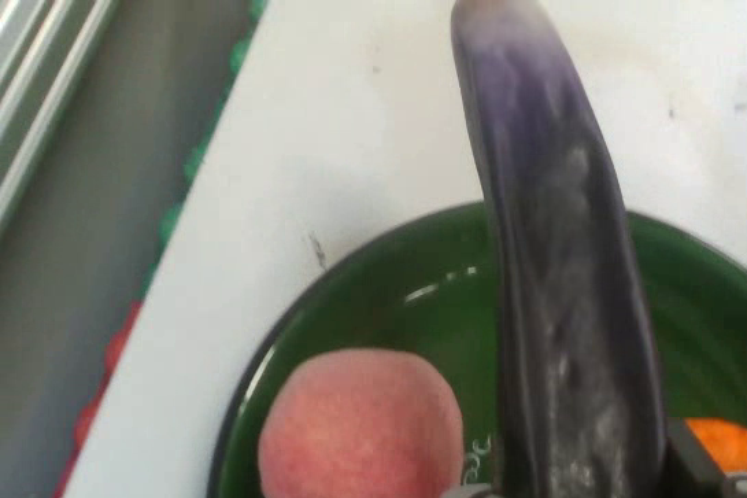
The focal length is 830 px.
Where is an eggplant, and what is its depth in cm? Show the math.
Pixel: (580, 460)
Edges: (500, 304), (642, 290)
Size in pixels = √((642 − 500)² + (304 − 290)²) = 143 px
Physical size ≈ 3.0 cm
Distance = focal length × physical size ÷ size in pixels = 830 × 3.0 ÷ 143 = 17.4 cm
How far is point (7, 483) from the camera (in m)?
0.55
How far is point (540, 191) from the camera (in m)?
0.18
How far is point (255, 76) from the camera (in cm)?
37.1
